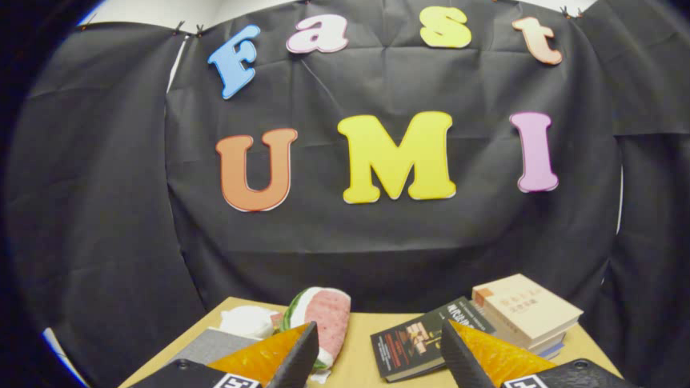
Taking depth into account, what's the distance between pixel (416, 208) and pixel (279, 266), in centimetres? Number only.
52.0
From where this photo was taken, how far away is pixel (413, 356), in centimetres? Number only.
40.1
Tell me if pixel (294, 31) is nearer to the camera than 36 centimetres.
no
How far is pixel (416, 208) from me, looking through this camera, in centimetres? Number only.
75.5
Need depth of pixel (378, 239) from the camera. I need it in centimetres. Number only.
78.2
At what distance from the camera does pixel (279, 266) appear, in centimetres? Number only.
85.6
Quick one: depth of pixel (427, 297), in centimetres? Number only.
75.3
